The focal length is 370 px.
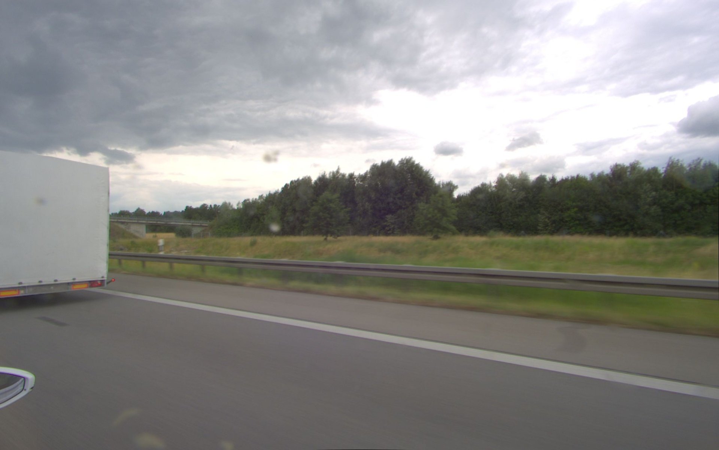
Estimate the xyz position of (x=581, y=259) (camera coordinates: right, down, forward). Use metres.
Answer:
(21.60, 2.60, 35.87)

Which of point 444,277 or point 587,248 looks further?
point 587,248

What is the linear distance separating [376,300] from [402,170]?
2601 inches

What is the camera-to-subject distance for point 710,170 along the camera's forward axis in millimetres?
79486

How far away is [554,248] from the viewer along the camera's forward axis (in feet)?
128

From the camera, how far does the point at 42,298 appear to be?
6727 millimetres

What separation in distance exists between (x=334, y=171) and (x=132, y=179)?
72791 mm

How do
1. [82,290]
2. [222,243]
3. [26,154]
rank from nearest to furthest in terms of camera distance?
[26,154]
[82,290]
[222,243]

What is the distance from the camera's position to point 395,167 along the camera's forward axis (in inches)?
2987

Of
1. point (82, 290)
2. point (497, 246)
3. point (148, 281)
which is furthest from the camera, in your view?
point (497, 246)

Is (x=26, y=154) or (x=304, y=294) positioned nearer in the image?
(x=26, y=154)

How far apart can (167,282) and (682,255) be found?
38368 millimetres

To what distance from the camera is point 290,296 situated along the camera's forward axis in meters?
8.86

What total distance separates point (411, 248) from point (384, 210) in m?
32.1

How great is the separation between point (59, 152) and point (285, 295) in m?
5.27

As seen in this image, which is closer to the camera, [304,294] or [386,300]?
[386,300]

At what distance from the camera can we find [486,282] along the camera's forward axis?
7446 millimetres

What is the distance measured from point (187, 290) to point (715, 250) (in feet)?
125

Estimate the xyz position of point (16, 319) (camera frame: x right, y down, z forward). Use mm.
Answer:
(-6017, 1472, 6437)

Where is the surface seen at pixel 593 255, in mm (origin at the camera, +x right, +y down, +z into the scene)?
(23008, 2263, 36161)

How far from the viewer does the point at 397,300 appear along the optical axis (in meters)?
8.20

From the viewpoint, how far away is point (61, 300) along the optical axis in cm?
823

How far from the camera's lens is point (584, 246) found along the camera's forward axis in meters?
38.8
